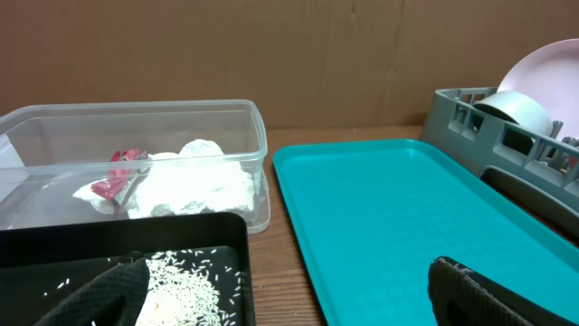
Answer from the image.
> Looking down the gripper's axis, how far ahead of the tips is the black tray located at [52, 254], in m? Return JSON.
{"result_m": 0.15}
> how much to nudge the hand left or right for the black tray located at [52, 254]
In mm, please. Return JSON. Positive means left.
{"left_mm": 238}
